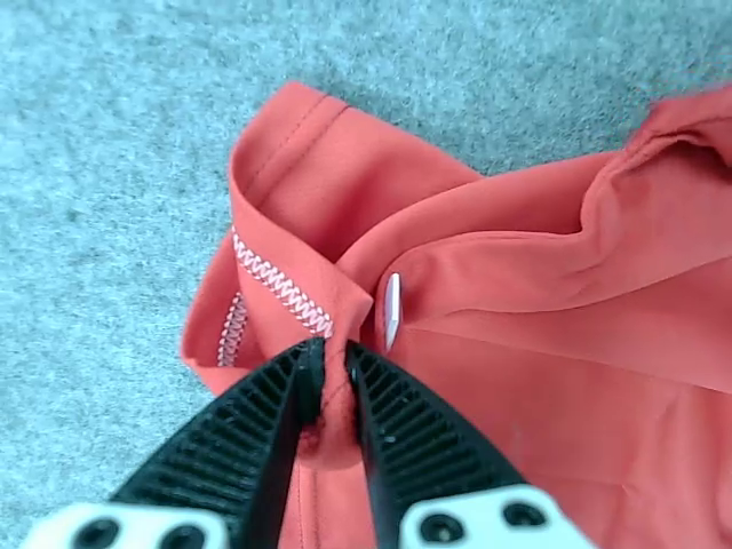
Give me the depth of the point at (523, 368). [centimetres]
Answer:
18 centimetres
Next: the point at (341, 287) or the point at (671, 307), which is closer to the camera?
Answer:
The point at (341, 287)
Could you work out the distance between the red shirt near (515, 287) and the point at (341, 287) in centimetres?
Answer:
6 centimetres
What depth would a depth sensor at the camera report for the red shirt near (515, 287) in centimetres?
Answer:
16 centimetres
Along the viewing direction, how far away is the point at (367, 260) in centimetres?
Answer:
15 centimetres
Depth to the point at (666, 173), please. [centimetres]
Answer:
15 centimetres
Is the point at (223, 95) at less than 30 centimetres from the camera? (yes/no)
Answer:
Yes
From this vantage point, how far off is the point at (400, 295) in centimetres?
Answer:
16 centimetres
